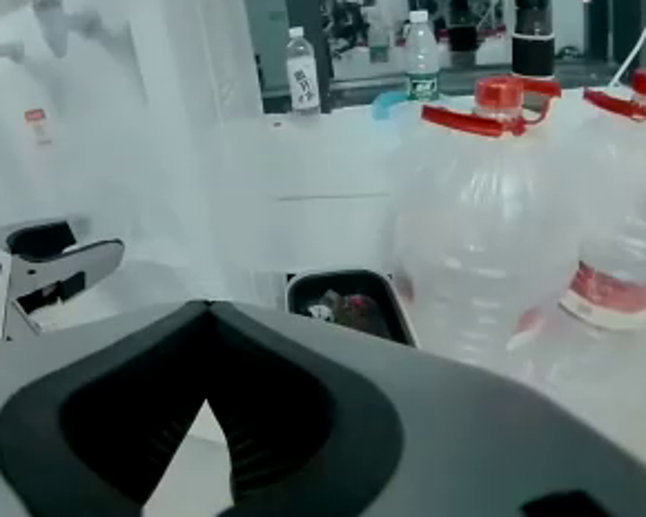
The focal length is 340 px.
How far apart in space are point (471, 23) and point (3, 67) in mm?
1200

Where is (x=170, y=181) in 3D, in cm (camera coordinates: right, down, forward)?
(-12.8, -6.1, 26.0)

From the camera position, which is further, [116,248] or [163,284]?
[163,284]

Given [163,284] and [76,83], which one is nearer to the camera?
[76,83]

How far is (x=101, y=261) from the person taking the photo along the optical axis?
26.2cm

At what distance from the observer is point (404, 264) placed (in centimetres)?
54.5

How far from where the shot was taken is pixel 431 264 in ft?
1.624

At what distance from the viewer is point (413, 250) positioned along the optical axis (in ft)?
1.695

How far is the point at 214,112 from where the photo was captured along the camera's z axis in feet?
0.912

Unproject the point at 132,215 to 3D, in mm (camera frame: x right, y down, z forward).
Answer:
(-187, -35, 299)

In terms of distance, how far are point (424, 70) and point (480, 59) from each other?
54.8 centimetres

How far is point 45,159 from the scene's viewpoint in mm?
268

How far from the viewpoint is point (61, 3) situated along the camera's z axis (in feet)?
0.497

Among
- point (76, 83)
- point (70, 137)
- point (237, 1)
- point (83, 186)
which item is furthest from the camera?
point (237, 1)

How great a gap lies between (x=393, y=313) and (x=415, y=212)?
16.9cm

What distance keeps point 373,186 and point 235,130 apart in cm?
36.2

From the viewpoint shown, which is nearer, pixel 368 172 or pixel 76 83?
pixel 76 83

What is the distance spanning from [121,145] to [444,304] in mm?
462

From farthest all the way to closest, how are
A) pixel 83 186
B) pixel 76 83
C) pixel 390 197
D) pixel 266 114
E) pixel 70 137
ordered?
pixel 266 114, pixel 390 197, pixel 83 186, pixel 70 137, pixel 76 83

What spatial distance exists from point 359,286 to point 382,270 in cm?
4.9

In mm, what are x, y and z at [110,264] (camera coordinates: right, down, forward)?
(-189, 15, 273)

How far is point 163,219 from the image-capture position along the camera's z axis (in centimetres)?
29.3

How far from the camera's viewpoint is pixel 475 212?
42.6 cm
